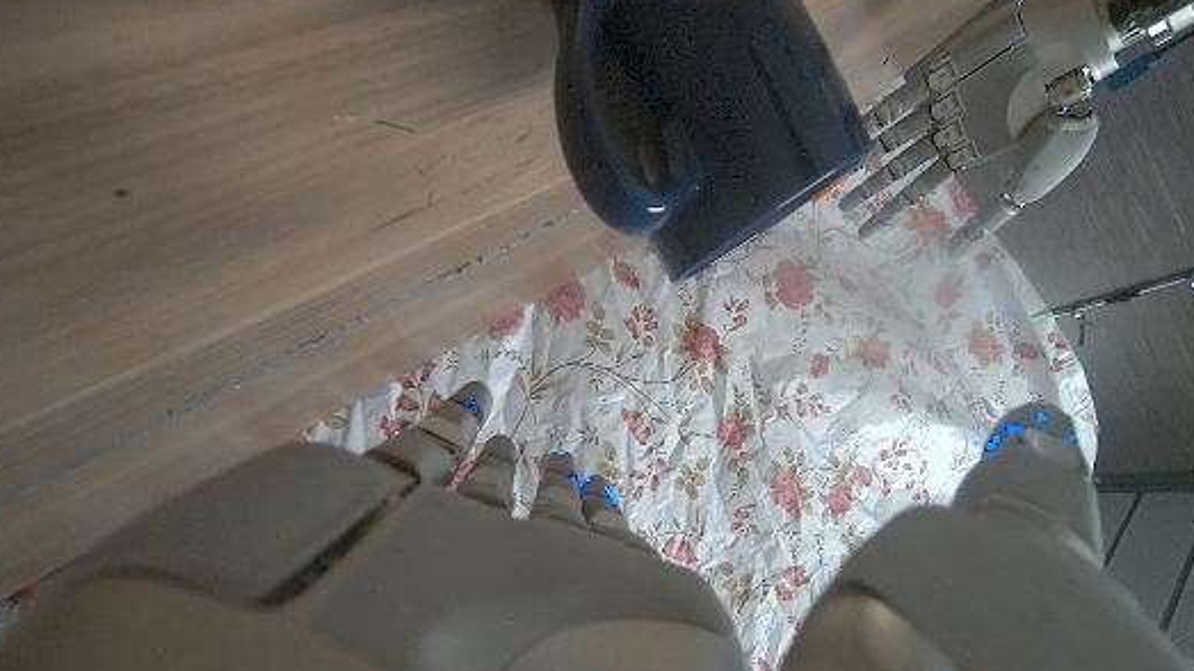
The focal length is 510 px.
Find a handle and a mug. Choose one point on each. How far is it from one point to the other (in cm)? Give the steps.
Handle: pixel (635, 204), depth ≈ 14.0 cm
Mug: pixel (711, 133), depth ≈ 15.7 cm
Gap across the image ≈ 3.5 cm
Depth gap = 15.7 - 14.0 = 1.7 cm
Distance = √(gap across the image² + depth gap²) = √(3.5² + 1.7²) = 3.9 cm
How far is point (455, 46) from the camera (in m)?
0.179
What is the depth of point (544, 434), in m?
0.665
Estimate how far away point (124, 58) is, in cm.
12.0
